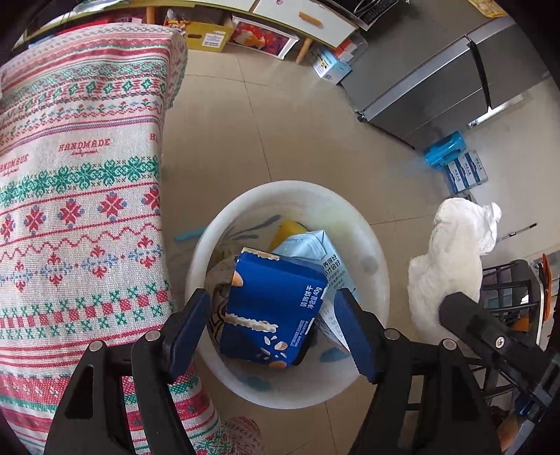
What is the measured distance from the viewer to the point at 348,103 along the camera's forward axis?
1071 millimetres

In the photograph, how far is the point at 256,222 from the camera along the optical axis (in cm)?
18.3

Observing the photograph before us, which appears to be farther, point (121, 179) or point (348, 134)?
point (348, 134)

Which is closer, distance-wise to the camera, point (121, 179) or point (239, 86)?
point (121, 179)

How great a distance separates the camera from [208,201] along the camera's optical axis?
1.564 feet

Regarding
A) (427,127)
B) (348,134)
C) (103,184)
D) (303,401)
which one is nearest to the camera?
(103,184)

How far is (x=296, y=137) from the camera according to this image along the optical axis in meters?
0.707

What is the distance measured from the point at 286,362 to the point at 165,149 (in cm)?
51.6

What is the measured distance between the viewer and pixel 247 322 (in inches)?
5.66

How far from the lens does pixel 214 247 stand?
0.488 ft

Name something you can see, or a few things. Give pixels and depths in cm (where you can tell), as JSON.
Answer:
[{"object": "light milk carton", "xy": [326, 256], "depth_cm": 16.9}, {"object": "tissue", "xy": [452, 263]}, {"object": "blue biscuit box", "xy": [272, 308], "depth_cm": 14.2}, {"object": "white round bin", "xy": [375, 266], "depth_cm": 18.7}, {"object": "patterned cloth", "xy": [76, 196]}, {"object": "grey fridge", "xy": [455, 77]}]

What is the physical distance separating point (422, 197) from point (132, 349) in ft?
5.520

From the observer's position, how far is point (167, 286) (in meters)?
0.117

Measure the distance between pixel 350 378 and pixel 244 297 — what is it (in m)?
0.136

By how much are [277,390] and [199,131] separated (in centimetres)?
59.0

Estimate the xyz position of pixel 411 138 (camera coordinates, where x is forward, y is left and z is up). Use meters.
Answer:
(1.263, -1.039, 0.735)

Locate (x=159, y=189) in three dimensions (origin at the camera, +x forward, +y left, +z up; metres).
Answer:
(0.133, 0.080, 0.033)

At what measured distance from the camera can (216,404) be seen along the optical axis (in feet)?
1.210
